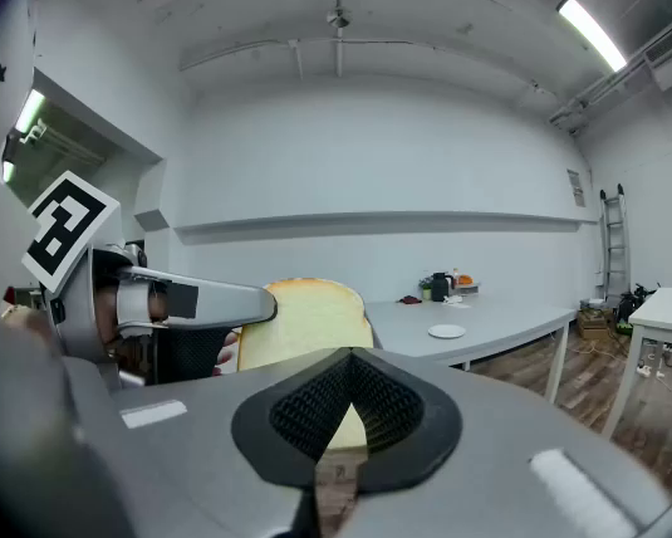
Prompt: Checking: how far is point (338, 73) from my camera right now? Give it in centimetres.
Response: Point (338, 73) sits about 132.7 centimetres away.

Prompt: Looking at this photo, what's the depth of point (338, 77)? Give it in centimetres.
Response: 136.6 centimetres or so.

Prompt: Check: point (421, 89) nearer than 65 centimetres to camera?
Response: No.

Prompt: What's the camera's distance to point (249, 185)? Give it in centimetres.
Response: 144.0 centimetres or so.

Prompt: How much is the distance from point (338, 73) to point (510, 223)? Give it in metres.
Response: About 2.346 metres apart.

